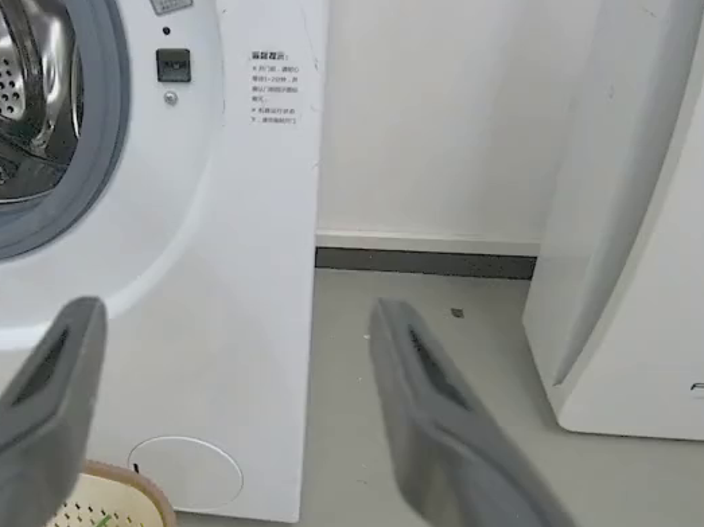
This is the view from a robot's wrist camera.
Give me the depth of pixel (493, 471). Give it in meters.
0.082 meters
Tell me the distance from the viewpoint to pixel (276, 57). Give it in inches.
15.9 inches
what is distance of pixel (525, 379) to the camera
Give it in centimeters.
91.5 centimeters
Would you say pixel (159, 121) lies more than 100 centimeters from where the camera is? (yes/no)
no
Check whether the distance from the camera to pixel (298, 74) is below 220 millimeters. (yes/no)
no
